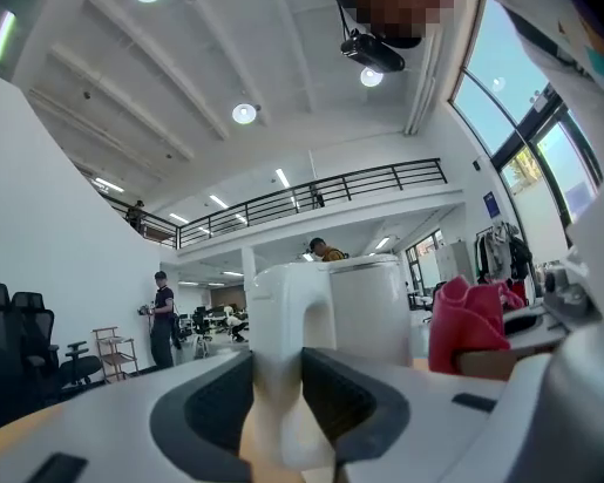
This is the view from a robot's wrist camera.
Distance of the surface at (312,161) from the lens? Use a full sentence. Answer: The range from the camera to the surface at (312,161) is 515.8 cm.
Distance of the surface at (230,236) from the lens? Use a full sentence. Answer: The range from the camera to the surface at (230,236) is 454.9 cm.
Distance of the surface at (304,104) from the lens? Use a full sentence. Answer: The range from the camera to the surface at (304,104) is 471.6 cm.
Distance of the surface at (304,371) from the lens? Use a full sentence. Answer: The range from the camera to the surface at (304,371) is 10.4 cm.
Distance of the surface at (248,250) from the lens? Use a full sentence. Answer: The range from the camera to the surface at (248,250) is 445.5 cm.
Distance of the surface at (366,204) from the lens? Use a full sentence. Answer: The range from the camera to the surface at (366,204) is 431.1 cm.
